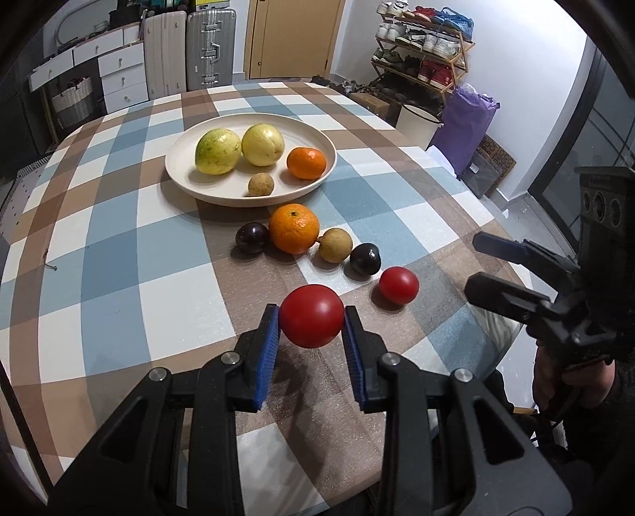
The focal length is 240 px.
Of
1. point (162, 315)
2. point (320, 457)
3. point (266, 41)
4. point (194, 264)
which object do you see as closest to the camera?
point (320, 457)

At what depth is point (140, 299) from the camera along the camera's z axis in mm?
151

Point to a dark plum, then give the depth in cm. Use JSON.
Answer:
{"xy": [365, 258], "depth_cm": 18.6}

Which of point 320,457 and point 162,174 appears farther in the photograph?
point 162,174

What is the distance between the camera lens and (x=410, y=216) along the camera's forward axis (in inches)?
10.31

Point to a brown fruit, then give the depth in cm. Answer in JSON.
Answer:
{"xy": [335, 247], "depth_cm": 18.5}

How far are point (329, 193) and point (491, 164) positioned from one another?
4.581 feet

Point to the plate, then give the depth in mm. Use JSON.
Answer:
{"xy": [296, 134], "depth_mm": 313}

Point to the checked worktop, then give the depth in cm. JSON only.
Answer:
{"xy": [119, 278], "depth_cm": 15.6}

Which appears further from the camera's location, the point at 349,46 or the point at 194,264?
the point at 349,46

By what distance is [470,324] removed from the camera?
185mm

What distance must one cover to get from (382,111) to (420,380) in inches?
66.31

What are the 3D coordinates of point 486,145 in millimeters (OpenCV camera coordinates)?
(1054, -614, 1087)

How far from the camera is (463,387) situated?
0.187ft

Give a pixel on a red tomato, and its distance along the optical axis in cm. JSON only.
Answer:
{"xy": [311, 316], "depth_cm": 10.3}

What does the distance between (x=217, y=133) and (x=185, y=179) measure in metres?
0.061

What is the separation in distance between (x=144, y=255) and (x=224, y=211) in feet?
0.281

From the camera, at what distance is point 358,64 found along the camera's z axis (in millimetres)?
1789

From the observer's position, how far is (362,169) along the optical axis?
30.3cm

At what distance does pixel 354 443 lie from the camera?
11.7cm

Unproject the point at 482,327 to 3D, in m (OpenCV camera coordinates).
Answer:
(0.167, 0.077, 0.184)

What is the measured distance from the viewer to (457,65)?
0.956 metres
